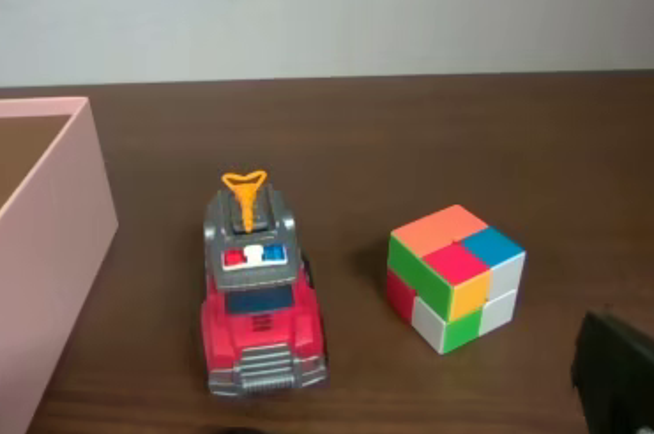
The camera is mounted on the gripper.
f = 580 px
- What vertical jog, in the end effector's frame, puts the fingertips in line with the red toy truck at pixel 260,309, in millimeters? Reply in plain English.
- The up/down move of the end effector in its own frame that lines it up with the red toy truck at pixel 260,309 is 112 millimetres down.
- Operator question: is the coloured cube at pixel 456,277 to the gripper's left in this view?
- no
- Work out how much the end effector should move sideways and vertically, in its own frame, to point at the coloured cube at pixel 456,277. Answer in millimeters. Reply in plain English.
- To line the gripper up with the coloured cube at pixel 456,277 in its own frame, it should move 90 millimetres right and 106 millimetres down.
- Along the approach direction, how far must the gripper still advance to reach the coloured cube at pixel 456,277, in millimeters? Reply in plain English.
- The remaining forward travel before the fingers are even with the coloured cube at pixel 456,277 is 154 millimetres.
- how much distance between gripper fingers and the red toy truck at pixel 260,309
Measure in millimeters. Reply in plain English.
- The gap between the jaw tips and the red toy truck at pixel 260,309 is about 178 millimetres.
